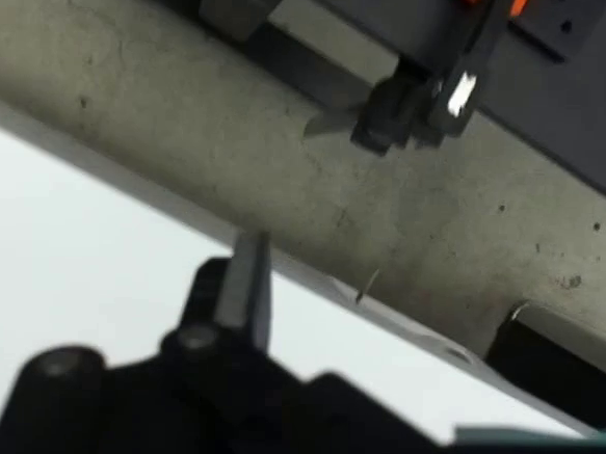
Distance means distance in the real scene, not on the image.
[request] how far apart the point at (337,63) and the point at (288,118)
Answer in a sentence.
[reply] The distance is about 0.4 ft.
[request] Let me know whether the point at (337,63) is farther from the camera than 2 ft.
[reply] yes
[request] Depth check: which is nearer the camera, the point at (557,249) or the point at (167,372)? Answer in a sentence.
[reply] It looks like the point at (167,372) is nearer.
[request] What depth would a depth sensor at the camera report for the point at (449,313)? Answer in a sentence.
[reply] It's 5.1 ft away.
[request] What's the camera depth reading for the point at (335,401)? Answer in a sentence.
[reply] I'd say 0.3 ft.
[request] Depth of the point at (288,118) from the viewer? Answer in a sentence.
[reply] The point at (288,118) sits about 4.5 ft away.
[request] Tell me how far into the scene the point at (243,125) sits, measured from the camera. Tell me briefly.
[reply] Estimated at 4.5 ft.
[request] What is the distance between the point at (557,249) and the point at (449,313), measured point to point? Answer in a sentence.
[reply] They're about 0.9 ft apart.
